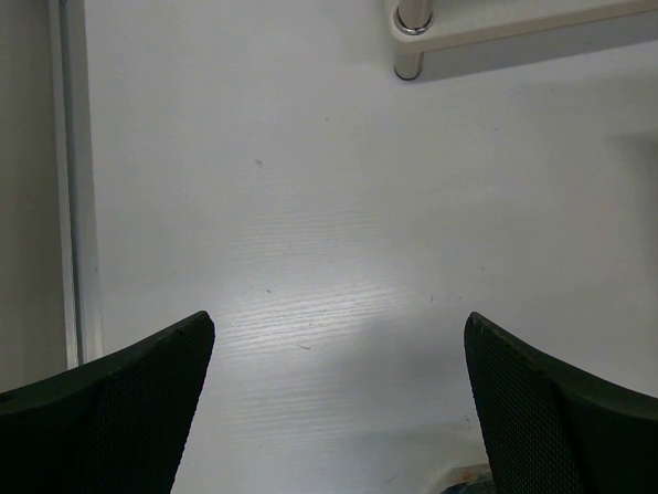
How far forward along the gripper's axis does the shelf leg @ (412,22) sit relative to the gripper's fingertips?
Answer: 0.265 m
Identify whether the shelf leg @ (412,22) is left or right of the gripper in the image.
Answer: right
